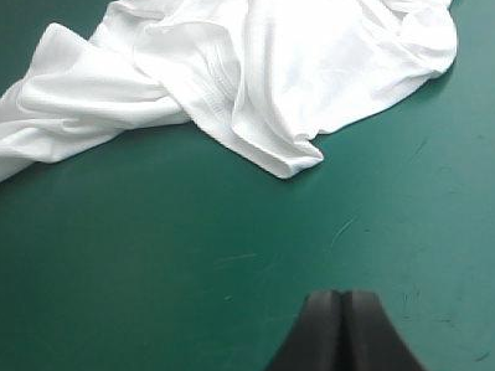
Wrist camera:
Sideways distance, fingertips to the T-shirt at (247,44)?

6.1cm to the left

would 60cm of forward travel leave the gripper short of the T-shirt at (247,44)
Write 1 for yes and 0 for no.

0

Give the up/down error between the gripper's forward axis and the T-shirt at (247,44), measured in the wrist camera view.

0.7cm up

